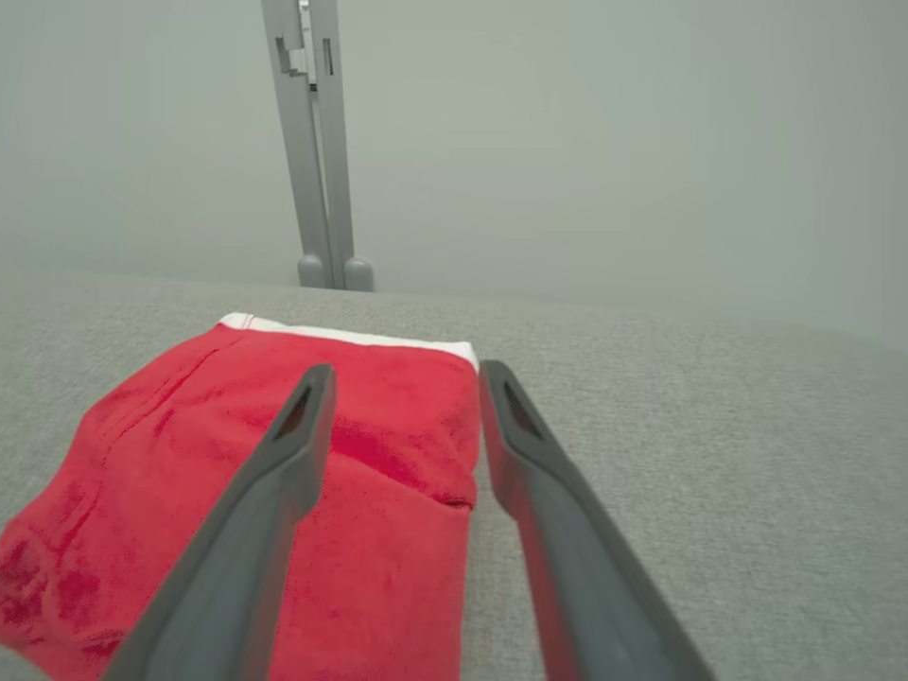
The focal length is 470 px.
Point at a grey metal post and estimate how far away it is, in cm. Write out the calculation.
Location: (306, 143)
Opposite edges: (285, 149), (346, 141)
Size in pixels = sqrt((346 - 285)^2 + (149 - 141)^2) = 62 px
True size ≈ 7.7 cm
Depth = focal length * true size / size in pixels = 470 * 7.7 / 62 = 58.4 cm
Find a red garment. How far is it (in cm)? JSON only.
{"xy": [180, 510], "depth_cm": 15.7}
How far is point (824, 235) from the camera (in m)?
0.516
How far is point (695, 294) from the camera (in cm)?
59.3
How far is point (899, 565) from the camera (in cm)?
18.7
